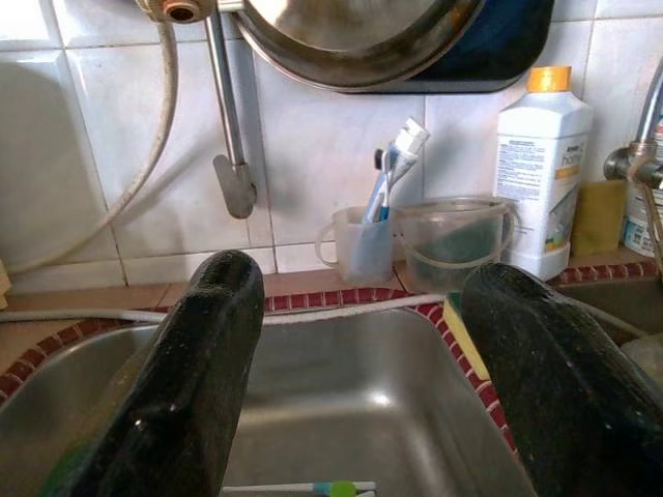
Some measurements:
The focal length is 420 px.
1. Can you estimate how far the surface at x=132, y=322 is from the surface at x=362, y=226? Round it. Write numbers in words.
twenty-eight centimetres
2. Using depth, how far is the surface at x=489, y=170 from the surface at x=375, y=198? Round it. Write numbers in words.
seventeen centimetres
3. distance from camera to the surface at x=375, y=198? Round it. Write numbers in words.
forty-four centimetres
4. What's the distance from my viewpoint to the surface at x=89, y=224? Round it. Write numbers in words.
forty-nine centimetres
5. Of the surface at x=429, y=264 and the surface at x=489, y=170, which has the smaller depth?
the surface at x=429, y=264
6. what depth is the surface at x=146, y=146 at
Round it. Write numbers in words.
forty-seven centimetres
